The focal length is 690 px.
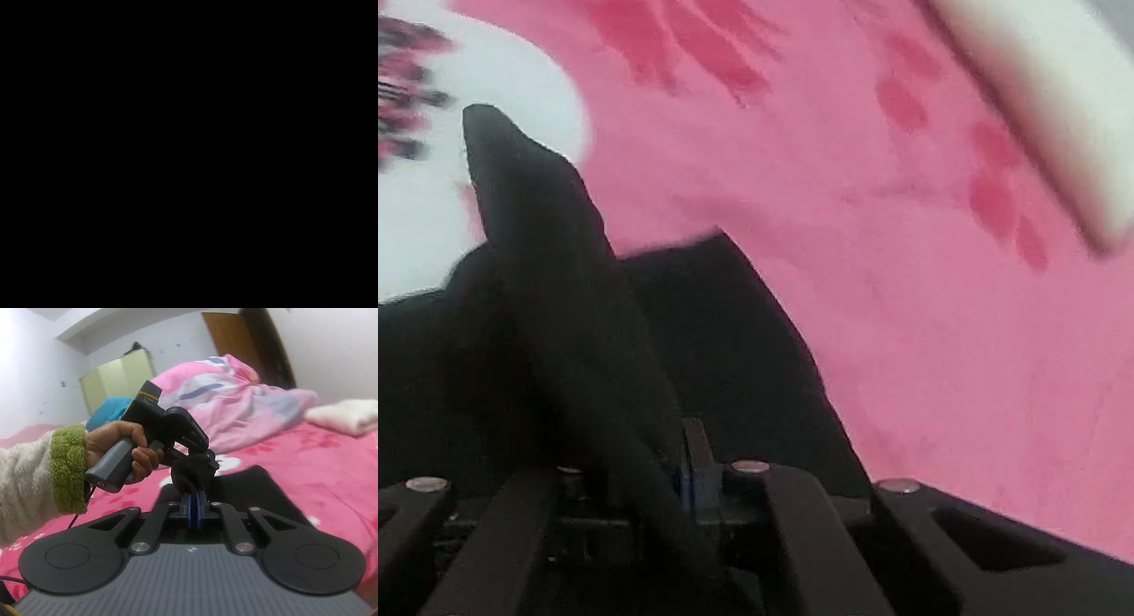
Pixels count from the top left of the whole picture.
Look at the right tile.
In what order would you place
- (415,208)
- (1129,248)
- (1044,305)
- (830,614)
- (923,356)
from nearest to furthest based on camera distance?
(830,614)
(415,208)
(923,356)
(1044,305)
(1129,248)

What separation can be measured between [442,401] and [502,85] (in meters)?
0.146

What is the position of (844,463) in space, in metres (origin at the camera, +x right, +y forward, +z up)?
(0.033, 0.242, -0.055)

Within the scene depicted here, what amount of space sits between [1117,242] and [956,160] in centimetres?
14.1

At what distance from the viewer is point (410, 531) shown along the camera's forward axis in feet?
0.249

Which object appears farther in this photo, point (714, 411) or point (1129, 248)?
point (1129, 248)

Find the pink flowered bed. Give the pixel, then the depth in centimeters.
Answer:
(883,234), 33.3 centimeters

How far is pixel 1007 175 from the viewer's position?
42.5 centimetres

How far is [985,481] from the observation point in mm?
285

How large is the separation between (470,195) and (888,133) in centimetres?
24.2

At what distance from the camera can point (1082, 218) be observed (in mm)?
436

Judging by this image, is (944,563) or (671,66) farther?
(671,66)

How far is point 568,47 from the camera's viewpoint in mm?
294

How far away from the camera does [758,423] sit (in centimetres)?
23.4

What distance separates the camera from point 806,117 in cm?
35.2

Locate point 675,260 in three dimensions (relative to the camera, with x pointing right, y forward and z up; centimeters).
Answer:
(-3.0, 25.7, 1.8)

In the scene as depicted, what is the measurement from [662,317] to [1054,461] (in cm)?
21.1

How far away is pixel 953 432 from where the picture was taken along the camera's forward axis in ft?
0.950
